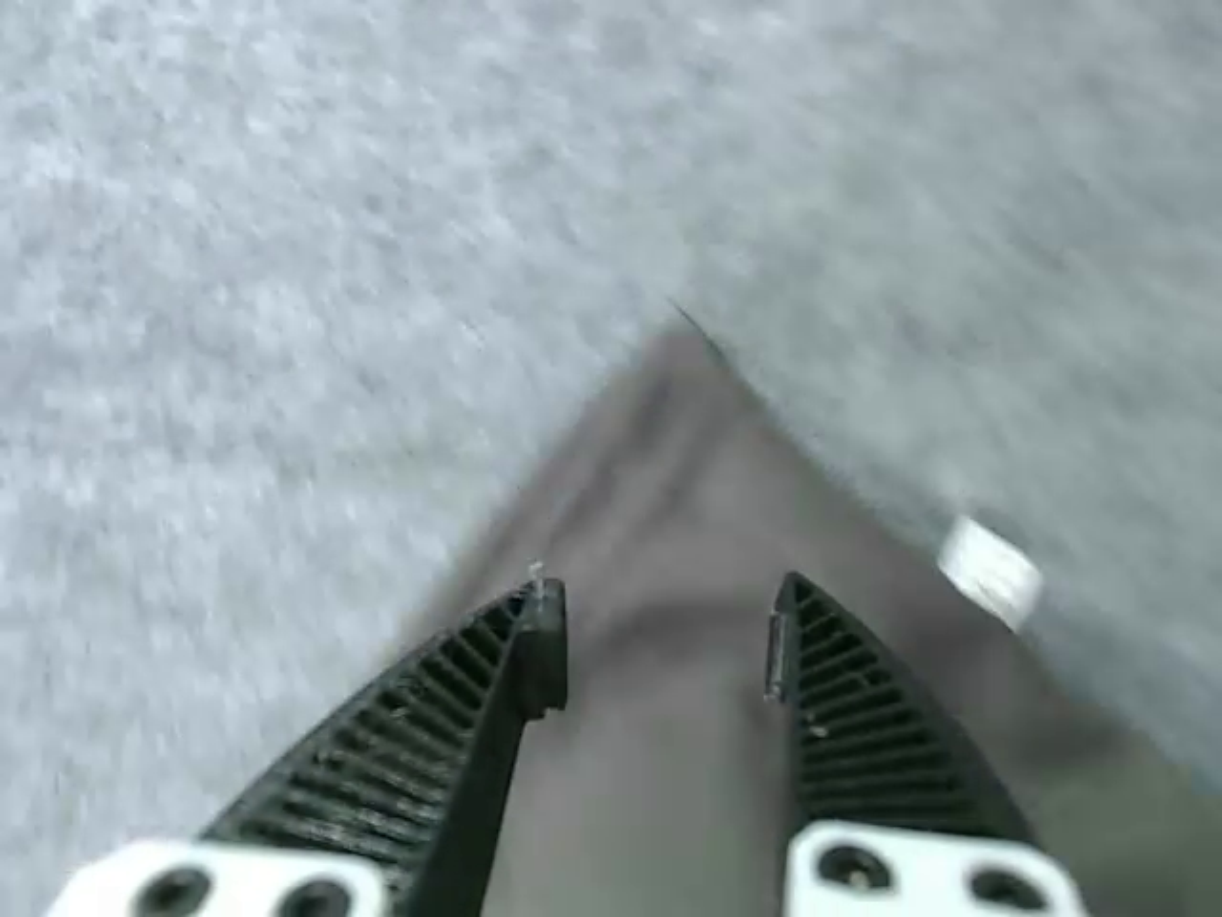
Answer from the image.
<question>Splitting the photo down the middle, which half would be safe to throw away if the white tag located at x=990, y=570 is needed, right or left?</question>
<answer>left</answer>
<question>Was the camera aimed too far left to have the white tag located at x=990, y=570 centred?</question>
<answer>yes</answer>
